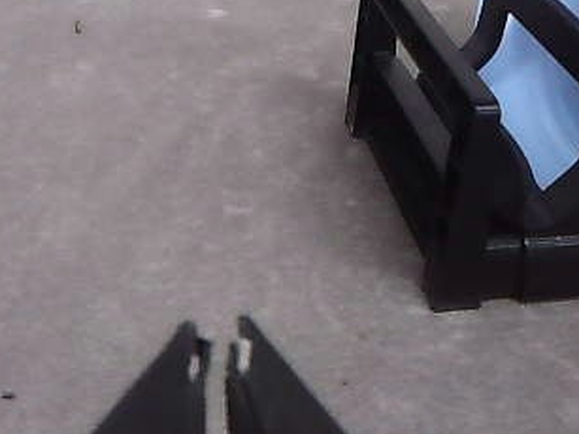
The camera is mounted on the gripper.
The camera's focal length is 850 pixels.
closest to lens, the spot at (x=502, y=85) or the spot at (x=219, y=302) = The spot at (x=219, y=302).
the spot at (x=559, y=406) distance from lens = 26.8 centimeters.
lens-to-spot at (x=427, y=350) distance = 28.2 centimeters.
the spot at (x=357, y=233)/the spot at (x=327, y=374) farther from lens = The spot at (x=357, y=233).
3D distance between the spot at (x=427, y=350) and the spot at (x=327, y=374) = 3.4 centimeters.
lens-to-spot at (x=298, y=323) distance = 28.7 centimeters.
